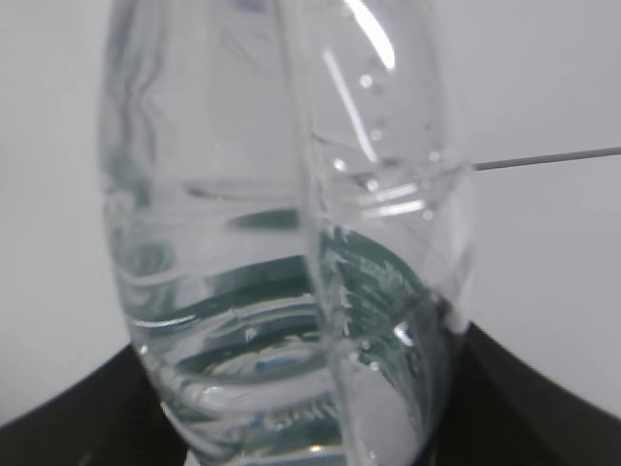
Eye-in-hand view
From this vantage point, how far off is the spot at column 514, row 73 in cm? 34.2
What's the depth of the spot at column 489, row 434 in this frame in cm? 7.2
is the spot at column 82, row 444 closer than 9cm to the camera yes
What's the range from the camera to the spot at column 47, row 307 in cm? 30.2
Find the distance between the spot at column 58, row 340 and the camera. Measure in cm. 31.0
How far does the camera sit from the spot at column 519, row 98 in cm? 34.3
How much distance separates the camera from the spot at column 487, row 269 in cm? 34.5
